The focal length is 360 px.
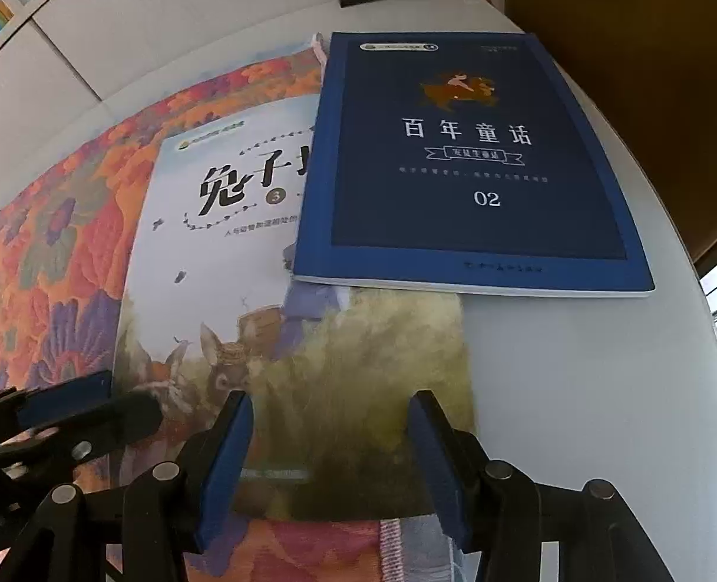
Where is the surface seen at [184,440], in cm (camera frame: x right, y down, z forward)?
(-7.2, 6.2, 13.0)

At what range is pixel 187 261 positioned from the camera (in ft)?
0.542

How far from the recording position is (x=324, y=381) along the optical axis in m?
0.129

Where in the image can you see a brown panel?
[635, 68]

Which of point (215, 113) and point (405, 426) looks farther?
point (215, 113)

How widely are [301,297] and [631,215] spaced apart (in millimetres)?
171

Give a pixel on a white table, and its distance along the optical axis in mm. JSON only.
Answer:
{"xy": [605, 397], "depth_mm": 119}

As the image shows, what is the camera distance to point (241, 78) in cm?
24.1

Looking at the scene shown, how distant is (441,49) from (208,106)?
0.573ft

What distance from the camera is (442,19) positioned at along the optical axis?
247mm

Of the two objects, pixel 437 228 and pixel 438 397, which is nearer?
pixel 438 397

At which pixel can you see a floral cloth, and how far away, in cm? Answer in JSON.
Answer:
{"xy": [46, 256], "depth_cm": 20.7}

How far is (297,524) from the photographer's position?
0.365 feet

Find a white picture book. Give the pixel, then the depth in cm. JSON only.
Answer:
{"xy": [217, 268], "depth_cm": 15.9}

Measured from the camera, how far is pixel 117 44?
0.278 meters

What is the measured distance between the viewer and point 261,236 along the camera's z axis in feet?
0.528

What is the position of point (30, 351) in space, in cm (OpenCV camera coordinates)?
(-22.7, 3.9, 17.3)

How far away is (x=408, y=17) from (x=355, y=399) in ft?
1.026

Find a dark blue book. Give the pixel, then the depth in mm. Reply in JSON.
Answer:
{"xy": [464, 162], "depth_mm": 164}

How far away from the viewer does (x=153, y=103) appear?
0.271 m

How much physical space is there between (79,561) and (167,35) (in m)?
0.457

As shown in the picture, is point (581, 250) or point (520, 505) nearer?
point (520, 505)
